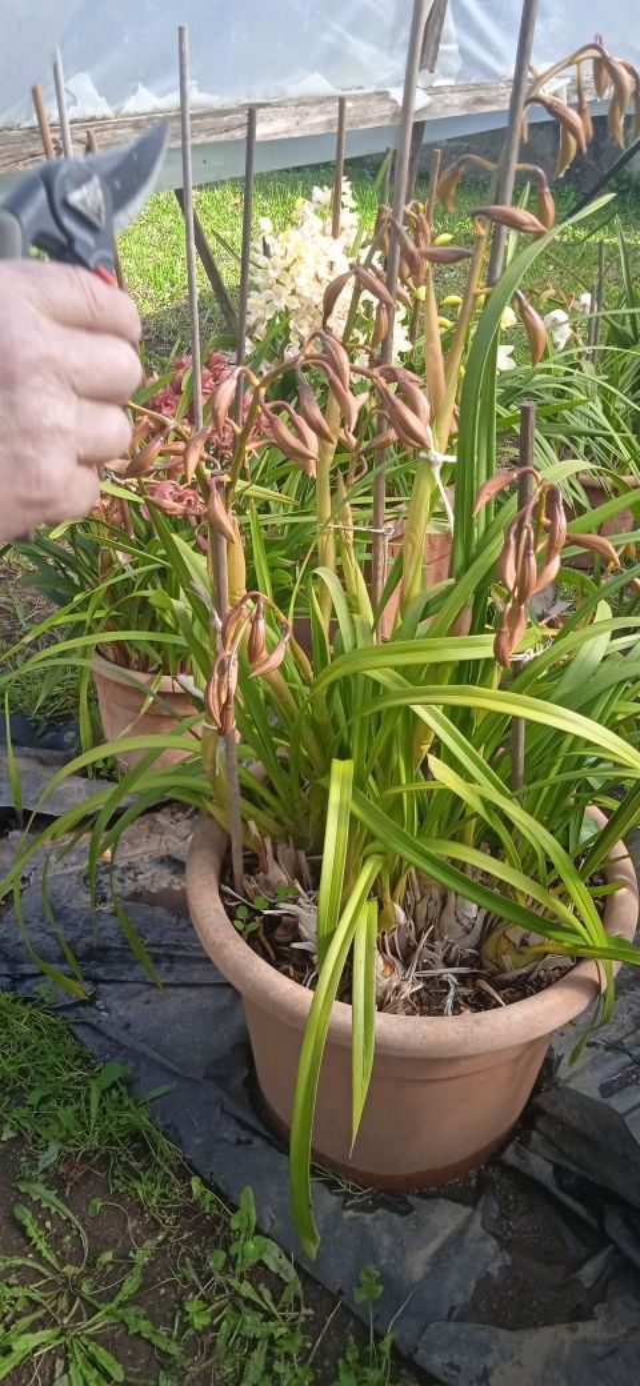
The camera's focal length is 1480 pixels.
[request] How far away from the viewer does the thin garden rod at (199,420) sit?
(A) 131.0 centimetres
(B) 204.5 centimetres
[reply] (A) 131.0 centimetres
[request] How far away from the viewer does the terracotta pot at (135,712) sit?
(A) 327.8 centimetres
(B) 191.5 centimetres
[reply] (B) 191.5 centimetres
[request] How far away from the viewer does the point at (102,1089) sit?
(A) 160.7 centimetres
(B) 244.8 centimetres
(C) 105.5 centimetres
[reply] (A) 160.7 centimetres
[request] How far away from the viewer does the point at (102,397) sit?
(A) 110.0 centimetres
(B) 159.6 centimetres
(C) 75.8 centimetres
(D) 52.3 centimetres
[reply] (A) 110.0 centimetres
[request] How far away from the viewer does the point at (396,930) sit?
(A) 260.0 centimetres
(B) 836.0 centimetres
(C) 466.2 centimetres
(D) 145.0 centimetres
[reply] (D) 145.0 centimetres
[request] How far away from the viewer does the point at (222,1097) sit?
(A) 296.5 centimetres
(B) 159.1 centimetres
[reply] (B) 159.1 centimetres
